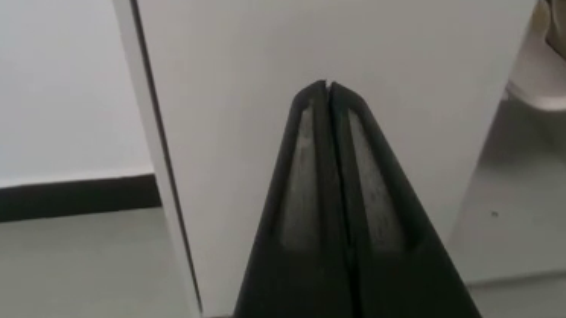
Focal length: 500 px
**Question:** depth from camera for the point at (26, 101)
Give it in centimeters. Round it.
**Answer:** 62 cm

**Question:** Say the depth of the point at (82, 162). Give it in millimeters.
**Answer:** 707 mm

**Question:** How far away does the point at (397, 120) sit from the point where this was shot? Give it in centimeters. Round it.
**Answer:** 34 cm

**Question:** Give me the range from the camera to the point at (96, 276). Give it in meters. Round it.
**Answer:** 0.70 m

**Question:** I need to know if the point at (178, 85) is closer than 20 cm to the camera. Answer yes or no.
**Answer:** no

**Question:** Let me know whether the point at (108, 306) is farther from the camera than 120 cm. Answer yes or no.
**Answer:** no

